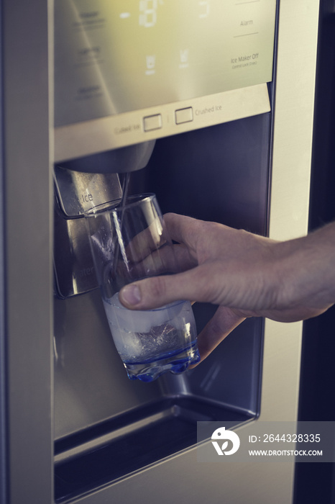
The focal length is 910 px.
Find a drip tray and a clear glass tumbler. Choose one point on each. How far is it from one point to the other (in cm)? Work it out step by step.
Drip tray: pixel (131, 443), depth ≈ 72.2 cm
Clear glass tumbler: pixel (131, 261), depth ≈ 64.1 cm
Gap in the image plane ≈ 14.5 cm
Depth gap = 72.2 - 64.1 = 8.1 cm
Distance = √(gap in the image plane² + depth gap²) = √(14.5² + 8.1²) = 16.6 cm
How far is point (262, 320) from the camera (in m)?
0.735
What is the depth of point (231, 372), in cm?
76.3
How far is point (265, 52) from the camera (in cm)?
67.3
